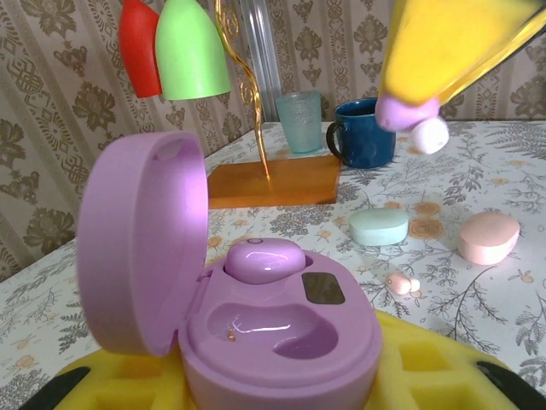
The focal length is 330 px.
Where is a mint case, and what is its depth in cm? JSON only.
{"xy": [380, 225], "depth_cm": 33.1}
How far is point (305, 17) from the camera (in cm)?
70.8
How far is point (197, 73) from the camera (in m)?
0.366
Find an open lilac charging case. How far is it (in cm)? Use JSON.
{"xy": [281, 334], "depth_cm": 6.5}
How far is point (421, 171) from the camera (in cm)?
46.4
